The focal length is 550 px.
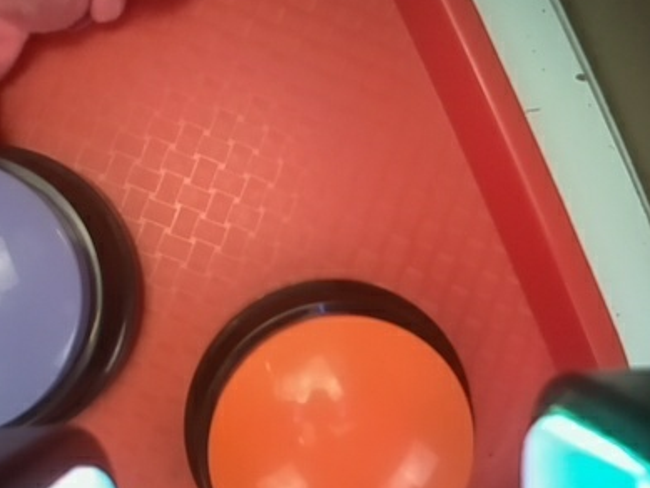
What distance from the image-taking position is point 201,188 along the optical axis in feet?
0.562

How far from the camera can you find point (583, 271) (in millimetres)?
168

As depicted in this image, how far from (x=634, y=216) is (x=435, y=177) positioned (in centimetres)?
7.8

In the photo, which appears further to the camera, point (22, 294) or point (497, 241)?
point (497, 241)

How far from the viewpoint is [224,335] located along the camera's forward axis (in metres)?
0.157

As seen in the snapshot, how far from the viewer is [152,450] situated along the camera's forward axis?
166 millimetres

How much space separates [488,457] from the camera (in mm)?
180

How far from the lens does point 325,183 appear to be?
0.579ft

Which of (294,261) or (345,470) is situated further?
(294,261)

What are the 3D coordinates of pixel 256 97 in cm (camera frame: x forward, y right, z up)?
(17.5, -2.2, 4.6)

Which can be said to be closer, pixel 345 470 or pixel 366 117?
pixel 345 470

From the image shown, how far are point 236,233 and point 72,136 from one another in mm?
58

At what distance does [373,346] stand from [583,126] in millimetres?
118

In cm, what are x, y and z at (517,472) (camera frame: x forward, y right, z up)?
(18.1, 6.5, -7.7)

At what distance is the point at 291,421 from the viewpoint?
13.7 centimetres

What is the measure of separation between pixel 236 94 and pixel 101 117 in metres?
0.042

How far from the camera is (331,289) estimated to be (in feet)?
0.522

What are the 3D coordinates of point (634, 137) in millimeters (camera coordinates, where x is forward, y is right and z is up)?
(192, 110, 38)

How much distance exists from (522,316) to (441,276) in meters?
0.031

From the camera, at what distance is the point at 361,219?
0.178 meters

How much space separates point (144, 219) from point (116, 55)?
51mm
